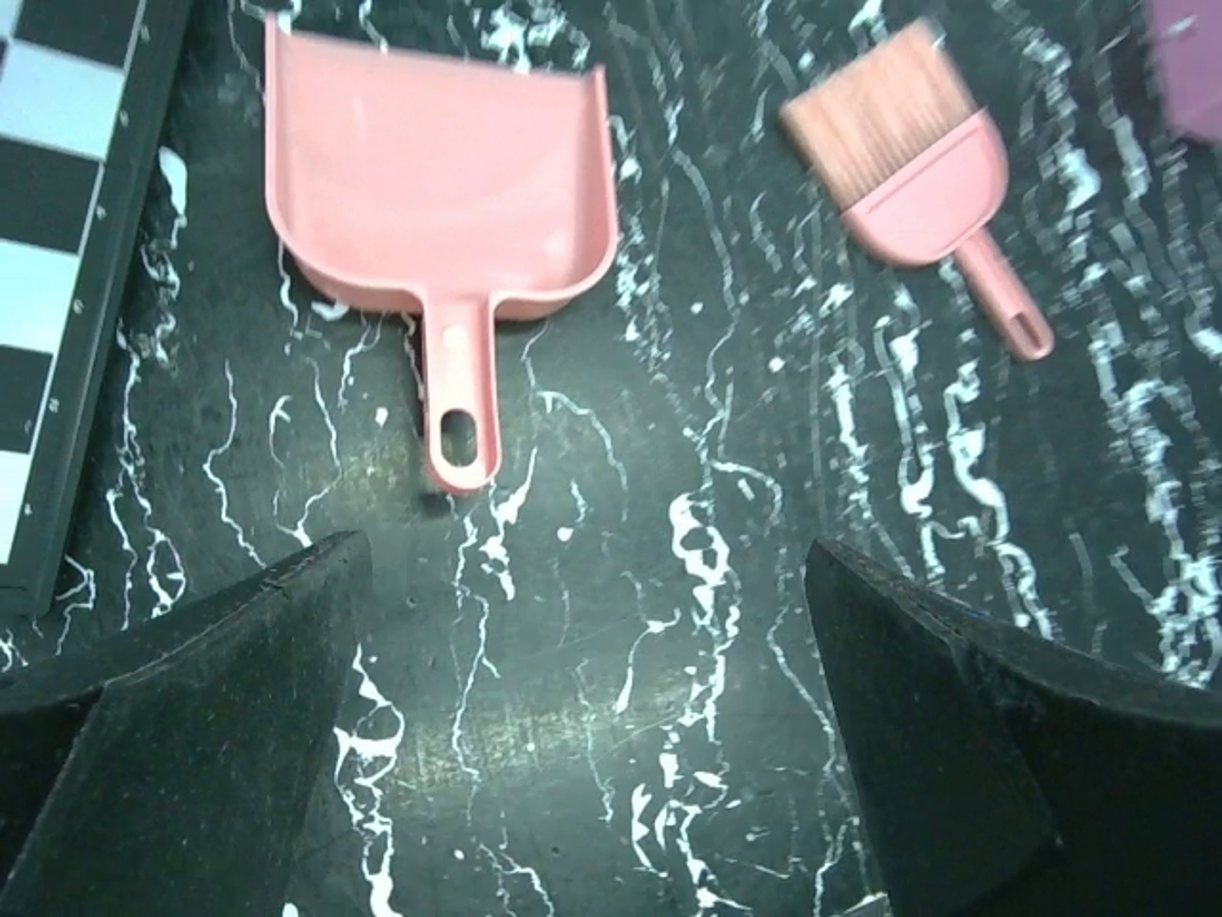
Prompt: Which has the lower depth value, the chessboard at (86, 65) or the brush at (892, 132)? Answer in a sentence.
Response: From the camera's viewpoint, the closer of the chessboard at (86, 65) and the brush at (892, 132) is the chessboard.

Prompt: At what distance from the camera does the pink dustpan at (443, 186) appear? (Unit: metres) Answer in a sentence.
Response: Seen from the camera, the pink dustpan at (443, 186) lies at a depth of 0.322 m.

Prompt: Give the true size of the handle at (1012, 310) along its longest axis. (Unit: metres) Answer in a sentence.
Response: The real-world length of the handle at (1012, 310) comes to approximately 0.079 m.

